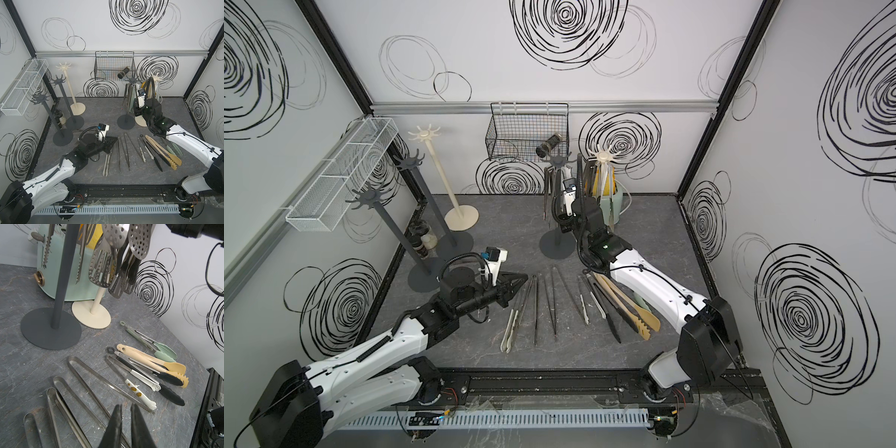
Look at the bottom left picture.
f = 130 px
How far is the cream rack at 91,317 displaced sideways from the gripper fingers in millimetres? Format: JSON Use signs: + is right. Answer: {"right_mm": -116}
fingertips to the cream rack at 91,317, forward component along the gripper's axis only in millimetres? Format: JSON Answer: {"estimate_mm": 350}
